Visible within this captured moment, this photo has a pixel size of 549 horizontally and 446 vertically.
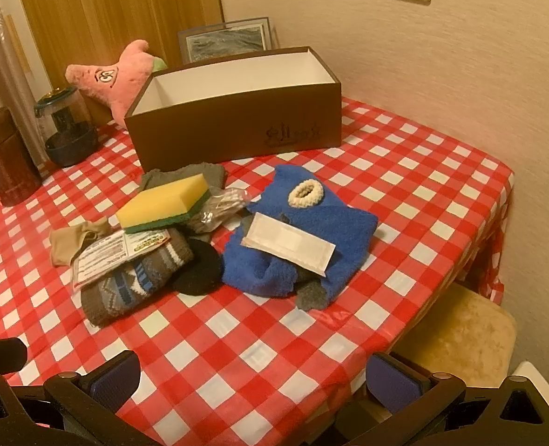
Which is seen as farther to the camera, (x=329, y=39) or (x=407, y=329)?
(x=329, y=39)

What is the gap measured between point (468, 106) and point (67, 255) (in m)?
0.696

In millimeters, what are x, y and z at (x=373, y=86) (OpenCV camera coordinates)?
(209, -291, 674)

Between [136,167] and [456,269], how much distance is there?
0.552 metres

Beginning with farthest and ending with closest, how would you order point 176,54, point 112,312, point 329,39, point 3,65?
point 3,65 → point 176,54 → point 329,39 → point 112,312

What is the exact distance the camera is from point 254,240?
351 millimetres

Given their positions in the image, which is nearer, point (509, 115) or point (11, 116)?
point (509, 115)

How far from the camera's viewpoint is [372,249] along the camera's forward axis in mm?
402

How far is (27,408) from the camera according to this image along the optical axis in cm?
6.3

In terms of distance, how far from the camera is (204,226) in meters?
0.437

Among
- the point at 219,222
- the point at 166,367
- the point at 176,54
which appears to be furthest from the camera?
the point at 176,54

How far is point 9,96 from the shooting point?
3.750ft

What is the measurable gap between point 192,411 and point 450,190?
0.451 m

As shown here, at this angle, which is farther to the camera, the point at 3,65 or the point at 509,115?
the point at 3,65

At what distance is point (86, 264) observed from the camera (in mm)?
402

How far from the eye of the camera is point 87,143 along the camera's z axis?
2.165ft

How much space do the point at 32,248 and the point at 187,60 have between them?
1.829 feet

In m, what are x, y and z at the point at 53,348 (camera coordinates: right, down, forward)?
(-0.261, 0.141, 0.330)

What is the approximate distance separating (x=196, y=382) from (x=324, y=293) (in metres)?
0.157

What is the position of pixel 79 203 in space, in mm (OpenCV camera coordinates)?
(-342, -44, 549)

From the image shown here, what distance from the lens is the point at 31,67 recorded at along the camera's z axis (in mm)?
812

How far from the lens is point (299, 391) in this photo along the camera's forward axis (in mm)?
280

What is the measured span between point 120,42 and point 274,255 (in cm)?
71.5
